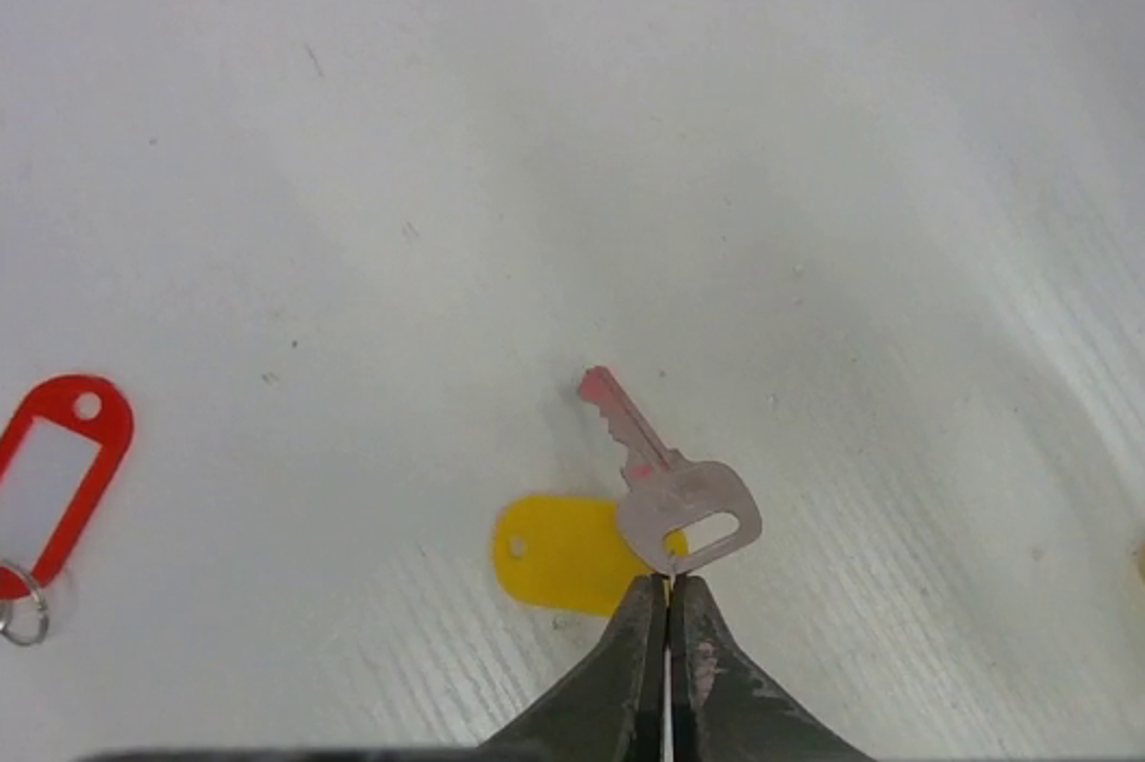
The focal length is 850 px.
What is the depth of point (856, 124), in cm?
18.9
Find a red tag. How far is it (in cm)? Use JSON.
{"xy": [48, 455], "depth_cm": 17.3}
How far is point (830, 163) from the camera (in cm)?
18.8
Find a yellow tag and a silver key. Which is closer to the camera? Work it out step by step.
Yellow tag: pixel (555, 559), depth ≈ 17.6 cm
Silver key: pixel (674, 488), depth ≈ 15.1 cm
Comparison: 15.1 < 17.6
Closer: silver key
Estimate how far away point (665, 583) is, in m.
0.142
